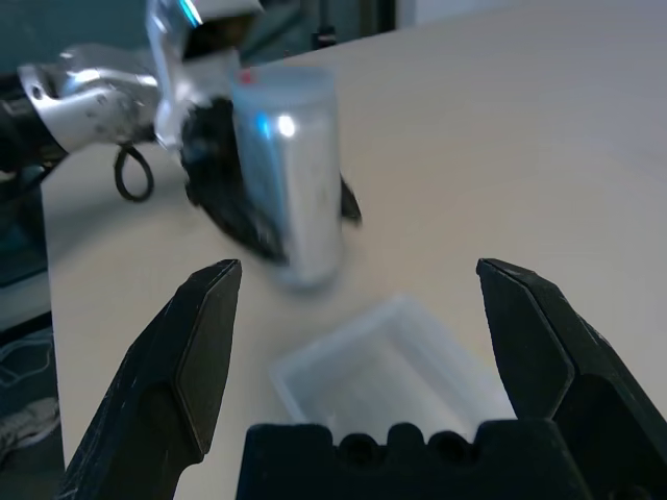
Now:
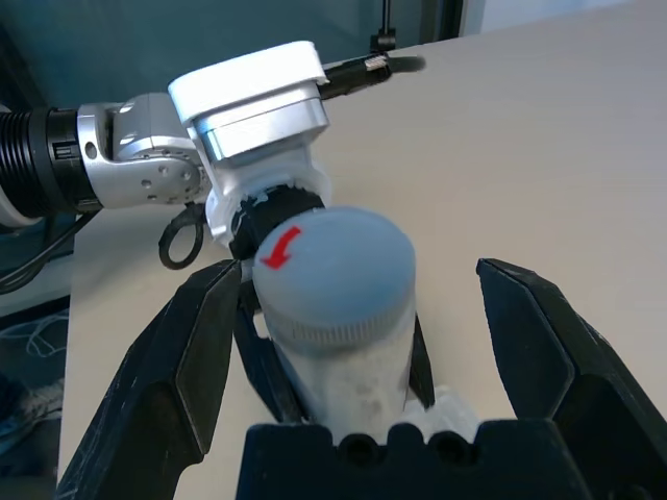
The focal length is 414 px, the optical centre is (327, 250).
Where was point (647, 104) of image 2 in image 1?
[557, 64]
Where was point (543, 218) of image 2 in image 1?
[472, 160]
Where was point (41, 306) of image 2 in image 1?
[1, 335]
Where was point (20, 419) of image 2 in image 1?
out of view
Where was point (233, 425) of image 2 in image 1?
hidden
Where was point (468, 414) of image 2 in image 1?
[415, 315]
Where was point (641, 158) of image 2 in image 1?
[553, 106]
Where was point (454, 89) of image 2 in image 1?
[388, 67]
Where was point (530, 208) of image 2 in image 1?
[461, 154]
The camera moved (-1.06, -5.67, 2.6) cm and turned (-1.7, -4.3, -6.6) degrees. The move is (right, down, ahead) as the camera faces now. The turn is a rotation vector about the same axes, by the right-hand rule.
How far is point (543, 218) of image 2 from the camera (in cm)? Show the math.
Same point in image 1: (472, 160)
Lens distortion: small
Corrected for the turn = (472, 160) rotated by (1.7, 4.3, 6.6) degrees = (520, 164)
Shift in y = 164 - 218 = -54 px
Pixels from centre = 164 - 250 = -86 px
Depth = (focal length * move down - pixels from centre * move ahead) / shift = (414 * (-5.67) - (-86) * 2.6) / (-54) = (-2347.38 - (-223.6)) / (-54) = -2123.78 / (-54) = 39.3 cm
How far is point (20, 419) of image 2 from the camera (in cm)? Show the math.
Same point in image 1: out of view, so can't triangulate
Estimated depth ~ 86.7 cm
